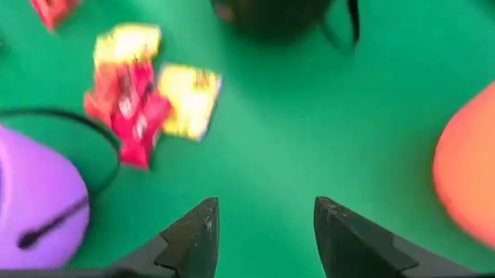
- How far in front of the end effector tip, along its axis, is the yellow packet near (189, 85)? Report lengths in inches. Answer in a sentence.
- The gripper's remaining advance to be level with the yellow packet near (189, 85) is 10.3 inches.
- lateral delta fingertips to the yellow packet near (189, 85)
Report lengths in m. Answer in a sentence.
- The side-to-side move that centers the gripper on the yellow packet near (189, 85) is 0.071 metres to the left.
